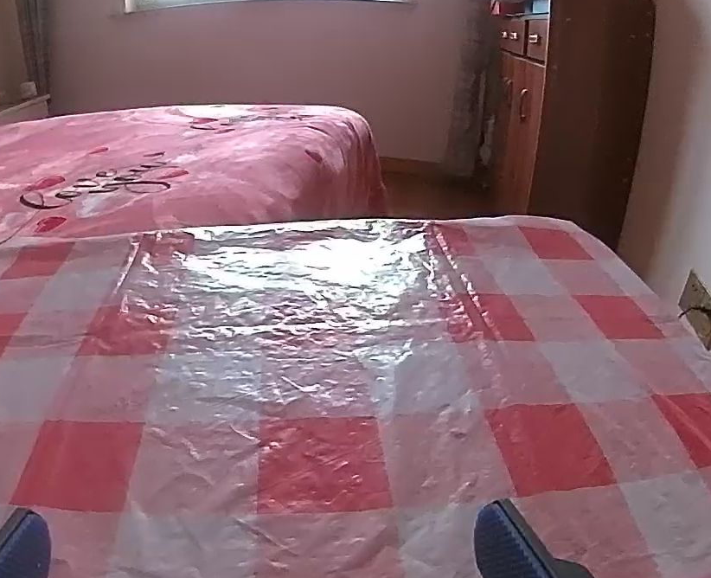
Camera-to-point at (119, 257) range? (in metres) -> 0.39
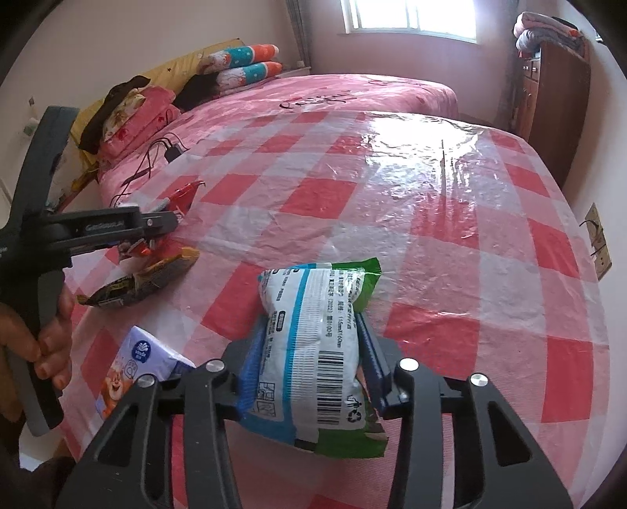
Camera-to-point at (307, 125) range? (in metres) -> 0.35
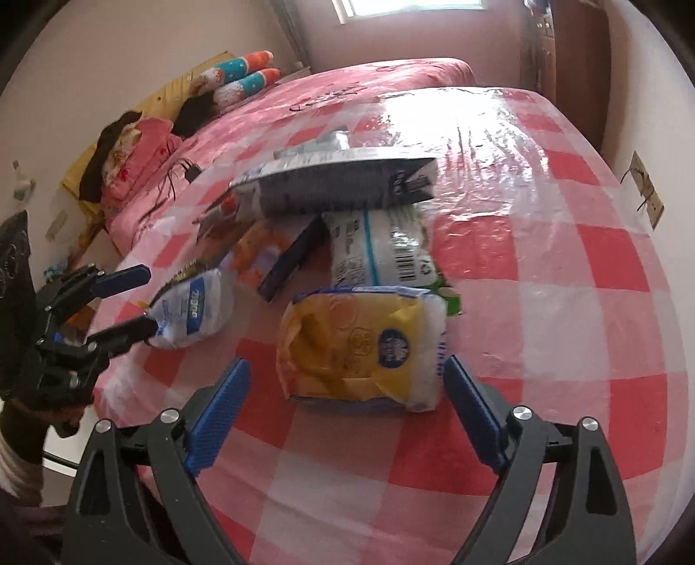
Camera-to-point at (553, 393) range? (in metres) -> 0.09
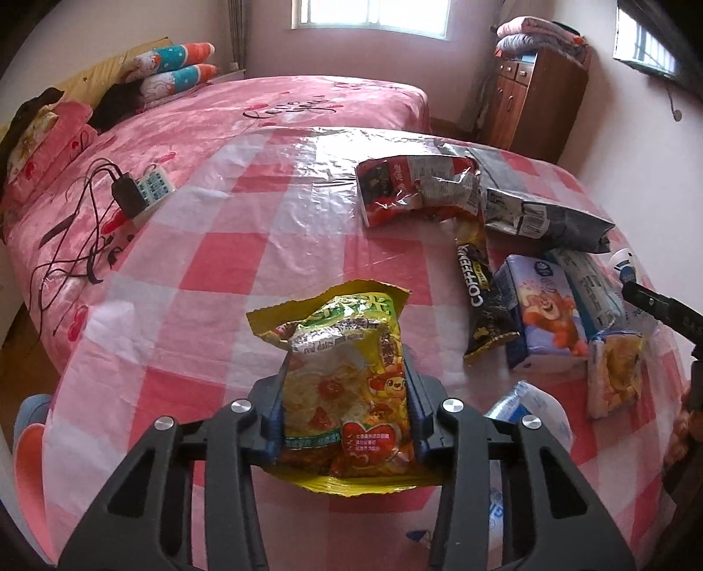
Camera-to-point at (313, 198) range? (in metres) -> 0.22
